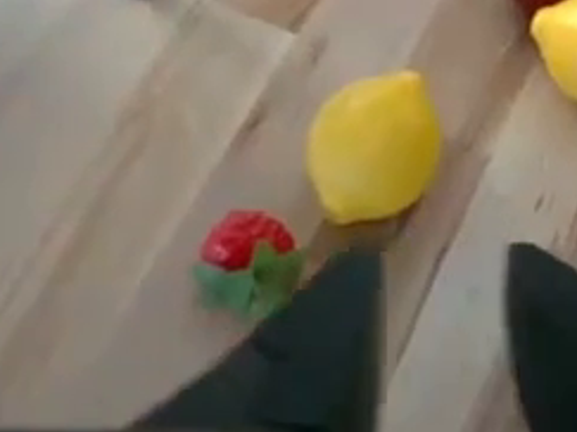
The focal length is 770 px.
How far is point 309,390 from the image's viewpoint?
0.07m

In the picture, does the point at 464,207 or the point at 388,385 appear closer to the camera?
the point at 388,385

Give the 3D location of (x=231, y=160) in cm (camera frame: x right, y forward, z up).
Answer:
(-2.0, 28.3, 2.1)

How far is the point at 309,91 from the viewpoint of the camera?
292 millimetres

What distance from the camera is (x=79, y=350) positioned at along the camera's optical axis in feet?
0.84

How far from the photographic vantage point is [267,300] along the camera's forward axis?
9.52 inches

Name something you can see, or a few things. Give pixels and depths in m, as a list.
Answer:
- strawberry (245, 248): 0.237 m

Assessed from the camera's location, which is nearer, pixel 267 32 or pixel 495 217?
pixel 495 217

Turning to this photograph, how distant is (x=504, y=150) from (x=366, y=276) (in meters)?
0.20

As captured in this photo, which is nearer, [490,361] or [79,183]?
[490,361]

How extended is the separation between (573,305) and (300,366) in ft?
0.10

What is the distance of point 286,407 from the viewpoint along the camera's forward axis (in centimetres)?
6.3

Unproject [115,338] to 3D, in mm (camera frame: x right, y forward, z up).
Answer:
(-54, 257, -38)

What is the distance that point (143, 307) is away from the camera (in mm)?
261

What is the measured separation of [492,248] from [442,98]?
0.06 meters

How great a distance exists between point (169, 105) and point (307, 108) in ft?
0.17

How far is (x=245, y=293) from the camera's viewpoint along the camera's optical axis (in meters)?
0.23

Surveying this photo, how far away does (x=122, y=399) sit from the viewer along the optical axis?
249mm
